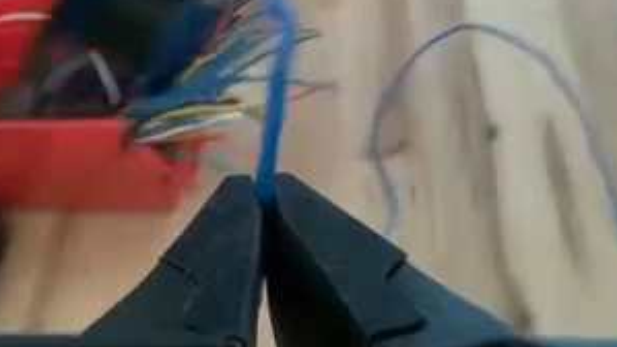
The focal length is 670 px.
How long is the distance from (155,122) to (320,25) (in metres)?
0.164

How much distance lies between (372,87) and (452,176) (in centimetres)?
7.7

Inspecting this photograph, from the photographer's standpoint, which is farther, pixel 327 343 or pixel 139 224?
pixel 139 224

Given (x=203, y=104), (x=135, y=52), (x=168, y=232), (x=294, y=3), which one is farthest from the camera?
(x=294, y=3)

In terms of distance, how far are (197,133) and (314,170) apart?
0.079 metres

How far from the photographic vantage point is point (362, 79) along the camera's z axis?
0.422 metres

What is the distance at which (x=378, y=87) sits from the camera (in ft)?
1.365

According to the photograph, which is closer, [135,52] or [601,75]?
[135,52]

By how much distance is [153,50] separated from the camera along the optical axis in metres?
0.171

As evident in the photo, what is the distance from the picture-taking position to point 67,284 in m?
0.370

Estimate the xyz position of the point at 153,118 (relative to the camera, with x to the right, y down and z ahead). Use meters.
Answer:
(-0.080, -0.028, 0.335)

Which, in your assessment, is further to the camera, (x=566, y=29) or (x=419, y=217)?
(x=566, y=29)

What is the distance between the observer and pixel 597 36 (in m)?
0.413

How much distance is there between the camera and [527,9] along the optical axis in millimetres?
433

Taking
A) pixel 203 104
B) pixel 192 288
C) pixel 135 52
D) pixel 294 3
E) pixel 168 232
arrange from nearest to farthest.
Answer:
pixel 192 288 → pixel 135 52 → pixel 203 104 → pixel 168 232 → pixel 294 3

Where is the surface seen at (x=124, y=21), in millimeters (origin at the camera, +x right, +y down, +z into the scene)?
(-48, -40, 168)

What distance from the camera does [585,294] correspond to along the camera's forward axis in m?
0.333

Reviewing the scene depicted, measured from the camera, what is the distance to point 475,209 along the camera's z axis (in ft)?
1.192

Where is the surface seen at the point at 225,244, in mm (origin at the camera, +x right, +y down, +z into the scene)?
(-10, 8, 79)

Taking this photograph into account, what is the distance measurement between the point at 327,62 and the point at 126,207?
157mm

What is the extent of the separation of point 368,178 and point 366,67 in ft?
0.271

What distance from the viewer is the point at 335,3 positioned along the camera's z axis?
464mm

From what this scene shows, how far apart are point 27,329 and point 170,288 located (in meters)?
0.330
